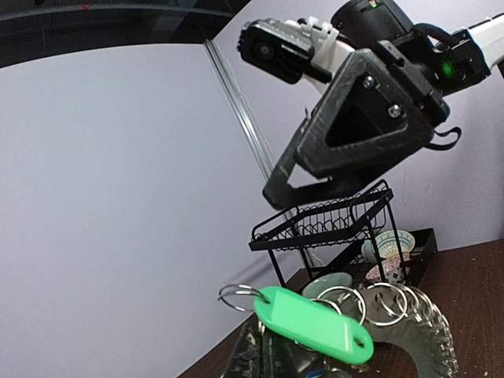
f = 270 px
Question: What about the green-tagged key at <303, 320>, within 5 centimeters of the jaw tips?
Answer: yes

